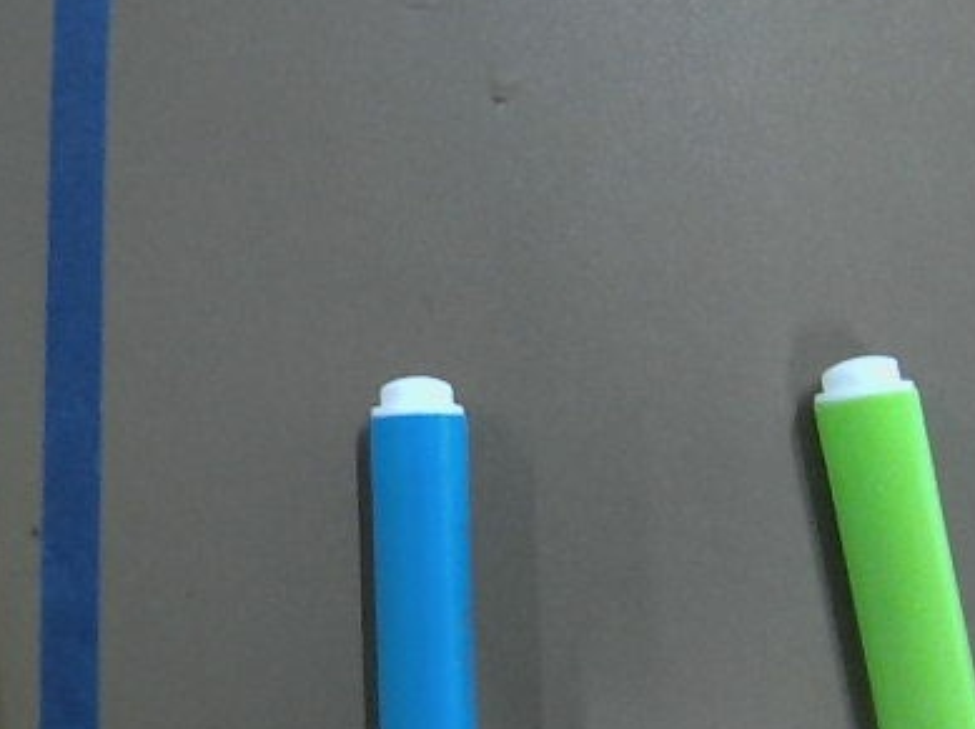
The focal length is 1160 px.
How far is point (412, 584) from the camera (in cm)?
18.1
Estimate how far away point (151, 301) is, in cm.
20.0
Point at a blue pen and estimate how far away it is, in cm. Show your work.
Position in the image: (417, 424)
Edge pixels: (378, 681), (471, 678)
Size in the image = sqrt((471 - 378)**2 + (681 - 678)**2) = 93 px
Real size ~ 1.5 cm
Depth = focal length * real size / size in the image = 1160 * 1.5 / 93 = 18.7 cm
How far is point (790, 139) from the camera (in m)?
0.20
